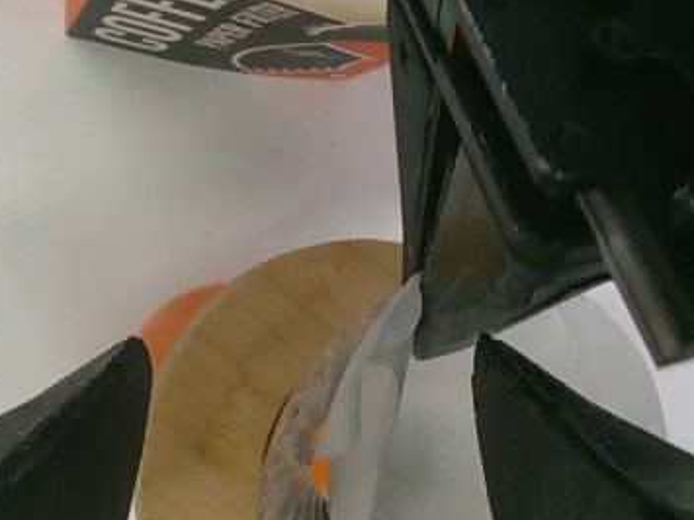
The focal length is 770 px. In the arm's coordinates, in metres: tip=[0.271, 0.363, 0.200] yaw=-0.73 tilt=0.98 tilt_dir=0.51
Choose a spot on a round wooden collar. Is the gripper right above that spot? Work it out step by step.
Round wooden collar: pixel (262, 362)
Spot straight below the gripper: (115, 314)
Offset right in the image: about 0.009 m
Offset up in the image: about -0.005 m
Image right, in the arm's axes = (cos(yaw), sin(yaw)) = (cos(-0.73), sin(-0.73)) = (0.745, -0.667)
Image up, in the arm's axes = (-sin(yaw), cos(yaw)) = (0.667, 0.745)
Move = offset right * image right + offset up * image up = 0.009 * (0.745, -0.667) + (-0.005) * (0.667, 0.745) = (0.003, -0.010) m
Goal = tip + move = (0.271, 0.363) + (0.003, -0.010) = (0.274, 0.353) m
Distance to move = sqrt(0.003^2 + (-0.010)^2) = 0.010 m
Lined up (within 0.02 m)? 0.010 < 0.02, so yes
